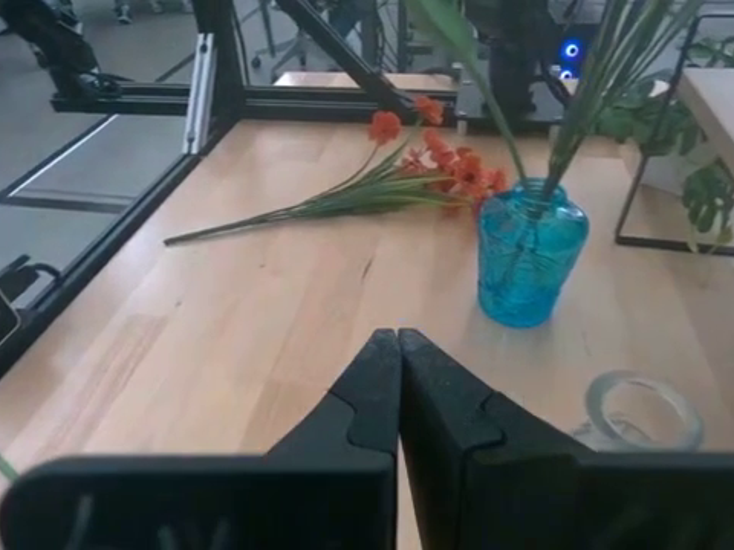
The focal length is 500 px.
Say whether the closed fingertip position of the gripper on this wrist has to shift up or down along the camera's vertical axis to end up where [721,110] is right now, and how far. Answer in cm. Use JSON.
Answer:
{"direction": "up", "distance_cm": 10.9}

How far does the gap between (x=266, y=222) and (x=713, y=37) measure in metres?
0.407

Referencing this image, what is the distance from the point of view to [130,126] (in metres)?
2.565

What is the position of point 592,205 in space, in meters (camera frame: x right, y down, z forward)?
(0.210, -0.065, 0.469)

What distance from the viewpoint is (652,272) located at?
39.6 cm

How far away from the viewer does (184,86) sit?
68.5 cm

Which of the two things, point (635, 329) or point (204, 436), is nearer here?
point (204, 436)

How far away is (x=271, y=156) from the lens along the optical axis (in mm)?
569

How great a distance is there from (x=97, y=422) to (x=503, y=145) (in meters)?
0.480

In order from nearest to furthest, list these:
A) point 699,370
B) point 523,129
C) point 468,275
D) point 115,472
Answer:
point 115,472 < point 699,370 < point 468,275 < point 523,129

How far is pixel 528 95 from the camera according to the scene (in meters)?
0.581

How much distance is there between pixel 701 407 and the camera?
11.89 inches

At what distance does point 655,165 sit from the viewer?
1.406 feet

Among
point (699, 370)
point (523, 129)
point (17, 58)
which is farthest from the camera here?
point (17, 58)

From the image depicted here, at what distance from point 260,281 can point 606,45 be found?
284mm

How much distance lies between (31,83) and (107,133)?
1214mm

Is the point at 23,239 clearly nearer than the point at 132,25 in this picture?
Yes

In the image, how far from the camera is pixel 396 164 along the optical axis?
53.0 cm

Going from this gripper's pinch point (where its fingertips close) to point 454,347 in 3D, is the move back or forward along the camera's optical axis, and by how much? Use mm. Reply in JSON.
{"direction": "forward", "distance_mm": 233}

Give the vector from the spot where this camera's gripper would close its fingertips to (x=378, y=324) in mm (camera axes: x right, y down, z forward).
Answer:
(1, 18, 251)

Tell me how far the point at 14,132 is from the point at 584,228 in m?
3.132

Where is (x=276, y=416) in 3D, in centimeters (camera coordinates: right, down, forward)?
(-5.6, 8.7, 30.4)

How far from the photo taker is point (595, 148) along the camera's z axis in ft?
1.807

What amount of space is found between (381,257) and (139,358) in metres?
0.201

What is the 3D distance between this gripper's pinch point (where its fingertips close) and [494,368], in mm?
235

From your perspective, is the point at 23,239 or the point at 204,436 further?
the point at 23,239

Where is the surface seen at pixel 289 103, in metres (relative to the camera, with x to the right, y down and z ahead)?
(-0.101, -0.225, 0.645)
